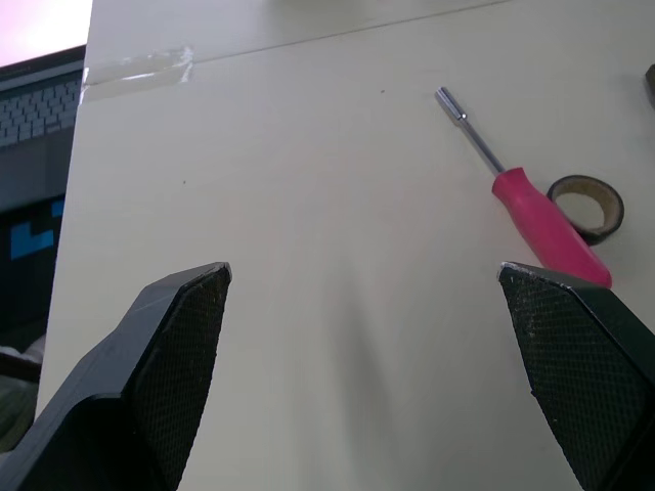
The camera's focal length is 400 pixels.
what depth is the surface at (187,178) at
I'd say 26 centimetres.

Quick one: the surface at (120,53) or the surface at (605,374), which is farther out from the camera?
It would be the surface at (120,53).

what is distance of the surface at (183,328) to the camera
7 centimetres.

